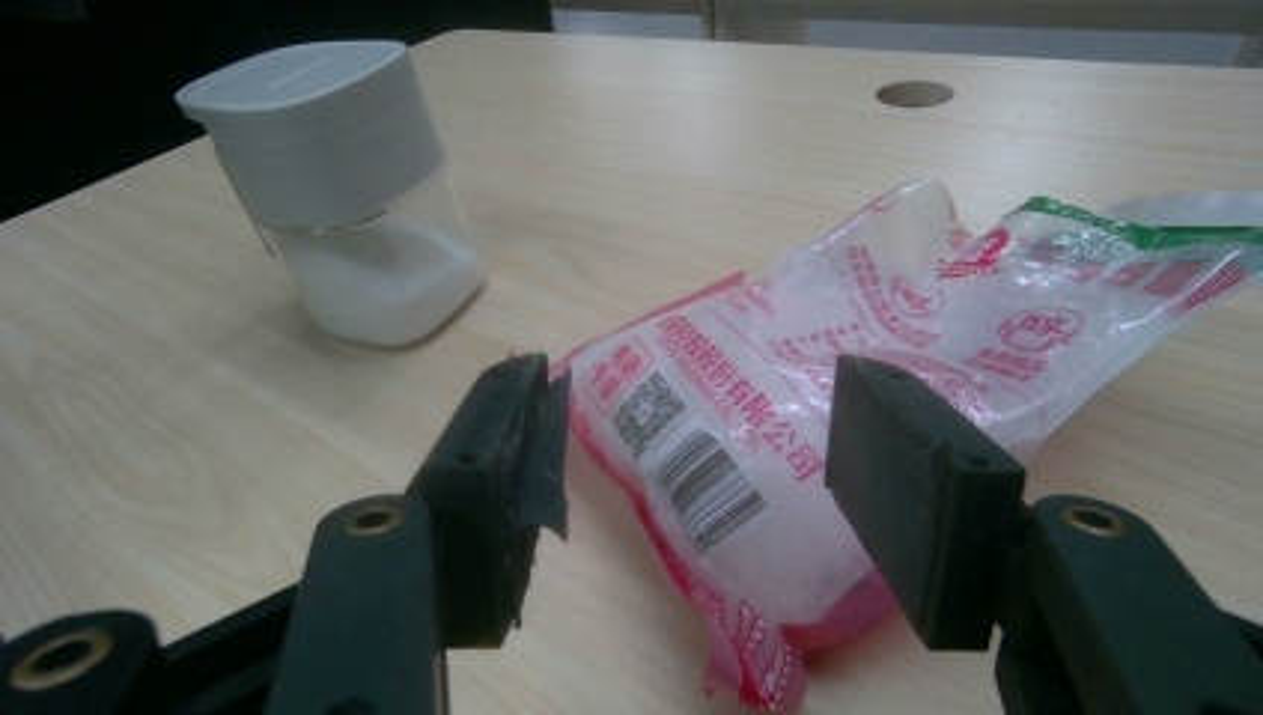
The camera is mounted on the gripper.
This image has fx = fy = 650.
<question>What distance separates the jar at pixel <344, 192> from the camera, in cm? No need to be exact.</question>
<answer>25 centimeters</answer>
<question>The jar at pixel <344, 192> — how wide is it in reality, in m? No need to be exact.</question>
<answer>0.09 meters</answer>
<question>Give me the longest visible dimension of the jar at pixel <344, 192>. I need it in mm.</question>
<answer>141 millimeters</answer>
